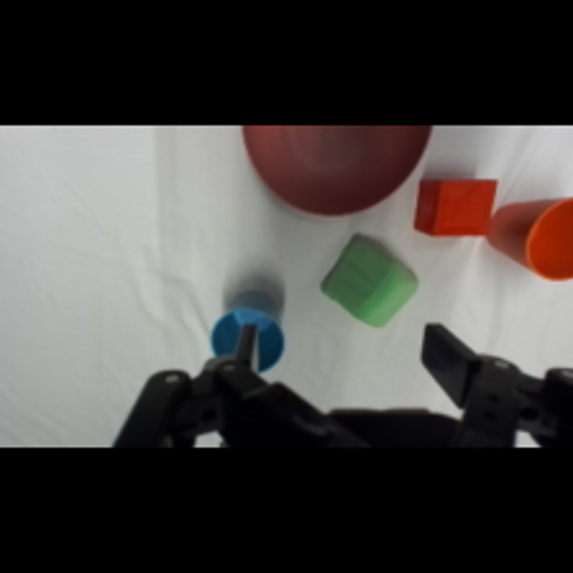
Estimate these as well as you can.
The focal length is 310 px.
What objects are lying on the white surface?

Two cups, two blocks and a bowl

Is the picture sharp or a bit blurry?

A bit blurry

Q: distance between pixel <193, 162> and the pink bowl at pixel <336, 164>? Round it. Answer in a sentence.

Going straight from pixel <193, 162> to the pink bowl at pixel <336, 164> covers 6 inches.

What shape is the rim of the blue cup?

The rim of the blue cup is round.

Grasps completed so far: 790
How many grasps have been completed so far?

790 grasps

